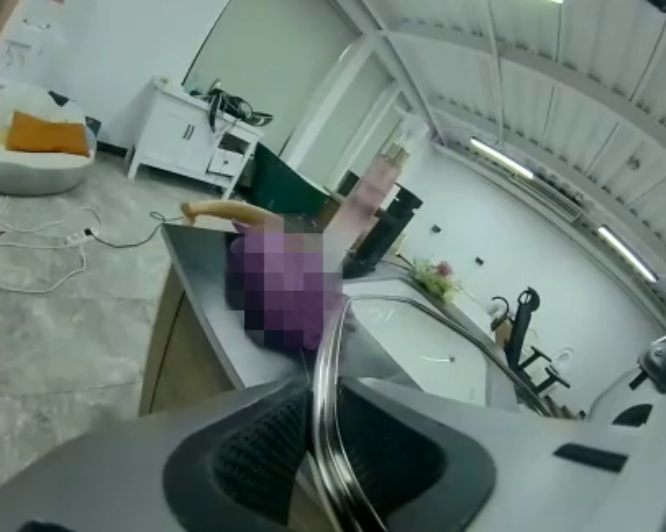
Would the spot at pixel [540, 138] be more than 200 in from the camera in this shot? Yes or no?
no
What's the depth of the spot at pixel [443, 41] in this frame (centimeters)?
roughly 202.4 cm
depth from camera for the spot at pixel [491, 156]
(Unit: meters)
roughly 3.865 m
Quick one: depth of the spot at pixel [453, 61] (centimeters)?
roughly 252.2 cm
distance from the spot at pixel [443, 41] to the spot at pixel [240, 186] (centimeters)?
roughly 292.4 cm
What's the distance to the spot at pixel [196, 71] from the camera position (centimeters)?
roughly 181.6 cm
